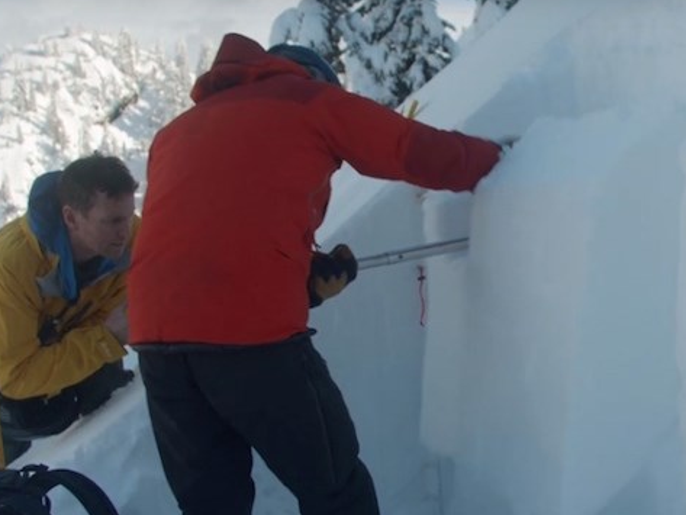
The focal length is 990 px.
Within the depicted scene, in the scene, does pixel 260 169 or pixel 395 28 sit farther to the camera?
pixel 395 28

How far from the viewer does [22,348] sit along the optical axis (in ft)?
11.0

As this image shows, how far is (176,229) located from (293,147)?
0.35 m

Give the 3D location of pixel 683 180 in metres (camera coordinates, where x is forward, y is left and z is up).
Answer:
(2.53, -0.87, 0.20)

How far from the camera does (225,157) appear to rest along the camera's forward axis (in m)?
2.41

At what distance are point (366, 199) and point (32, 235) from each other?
1240 mm

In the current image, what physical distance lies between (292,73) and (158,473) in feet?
4.87

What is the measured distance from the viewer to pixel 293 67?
103 inches

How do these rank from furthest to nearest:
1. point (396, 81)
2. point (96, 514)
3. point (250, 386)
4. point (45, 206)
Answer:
point (396, 81) → point (45, 206) → point (96, 514) → point (250, 386)

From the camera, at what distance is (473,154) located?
2819mm

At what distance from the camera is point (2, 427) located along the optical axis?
12.2 ft

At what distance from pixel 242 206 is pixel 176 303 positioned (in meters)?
0.28

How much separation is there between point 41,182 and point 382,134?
1.49 metres

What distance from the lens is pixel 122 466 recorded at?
3.33m

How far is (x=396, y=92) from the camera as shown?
13465mm

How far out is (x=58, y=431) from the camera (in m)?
3.83

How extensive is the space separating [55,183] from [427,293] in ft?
4.41

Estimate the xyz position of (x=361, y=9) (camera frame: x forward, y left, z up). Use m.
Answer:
(13.78, -0.26, 3.45)

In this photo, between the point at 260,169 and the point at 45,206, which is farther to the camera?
the point at 45,206

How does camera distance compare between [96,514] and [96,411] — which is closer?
[96,514]

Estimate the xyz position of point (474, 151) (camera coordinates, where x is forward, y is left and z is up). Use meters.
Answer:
(2.83, -0.38, 0.30)

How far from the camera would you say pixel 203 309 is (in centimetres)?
234

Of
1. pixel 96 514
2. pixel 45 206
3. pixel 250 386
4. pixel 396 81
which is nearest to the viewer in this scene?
pixel 250 386
